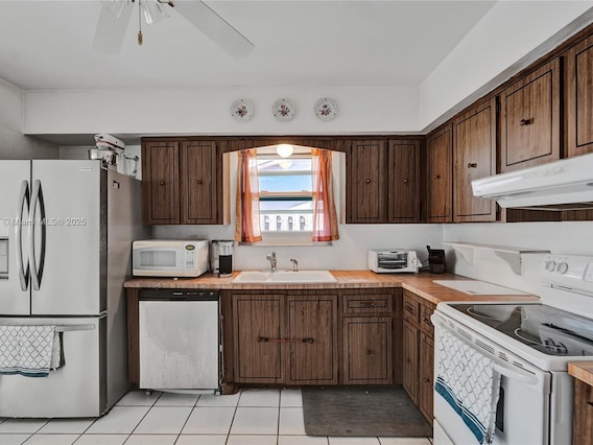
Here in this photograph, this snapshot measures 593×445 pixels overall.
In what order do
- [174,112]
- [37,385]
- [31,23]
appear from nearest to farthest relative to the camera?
[31,23] < [37,385] < [174,112]

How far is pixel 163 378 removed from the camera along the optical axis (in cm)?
267

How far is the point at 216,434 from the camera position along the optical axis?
224cm

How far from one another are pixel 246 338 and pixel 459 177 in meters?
2.05

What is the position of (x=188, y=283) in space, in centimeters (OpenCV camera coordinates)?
(-87, 49, 270)

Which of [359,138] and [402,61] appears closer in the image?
[402,61]

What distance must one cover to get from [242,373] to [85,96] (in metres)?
2.74

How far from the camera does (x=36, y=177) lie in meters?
2.37

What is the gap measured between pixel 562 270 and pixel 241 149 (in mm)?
2454

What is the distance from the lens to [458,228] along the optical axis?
3131 mm

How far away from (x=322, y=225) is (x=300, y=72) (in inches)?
54.2

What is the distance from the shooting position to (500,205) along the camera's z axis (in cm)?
190

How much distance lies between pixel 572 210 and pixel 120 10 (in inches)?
95.4

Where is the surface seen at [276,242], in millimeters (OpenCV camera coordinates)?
(-205, 204, 3396)

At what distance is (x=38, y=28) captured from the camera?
79.4 inches

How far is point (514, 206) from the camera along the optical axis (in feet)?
5.86

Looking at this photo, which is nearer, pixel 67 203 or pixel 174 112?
pixel 67 203

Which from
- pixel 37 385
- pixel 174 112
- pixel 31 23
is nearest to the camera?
pixel 31 23

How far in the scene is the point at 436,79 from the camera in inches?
104

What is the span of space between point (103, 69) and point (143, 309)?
1.88 m

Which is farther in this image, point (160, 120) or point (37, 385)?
point (160, 120)

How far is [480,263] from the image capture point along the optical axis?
274cm

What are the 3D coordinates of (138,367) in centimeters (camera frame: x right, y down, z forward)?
(-130, 119, 276)
